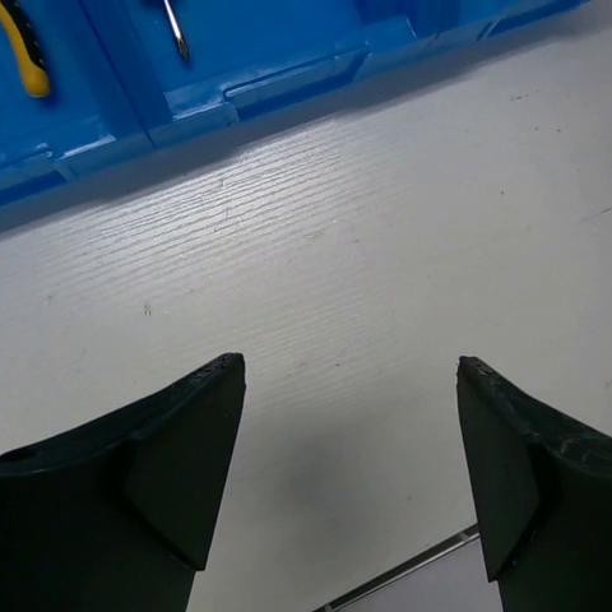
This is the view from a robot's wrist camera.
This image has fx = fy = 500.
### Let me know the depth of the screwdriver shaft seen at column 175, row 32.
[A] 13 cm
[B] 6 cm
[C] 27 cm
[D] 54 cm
C

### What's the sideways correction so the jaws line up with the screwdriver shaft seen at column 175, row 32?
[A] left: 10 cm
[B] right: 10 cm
A

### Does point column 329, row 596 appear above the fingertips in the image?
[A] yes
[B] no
B

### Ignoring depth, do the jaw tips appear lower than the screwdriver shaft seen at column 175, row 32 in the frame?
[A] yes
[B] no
A

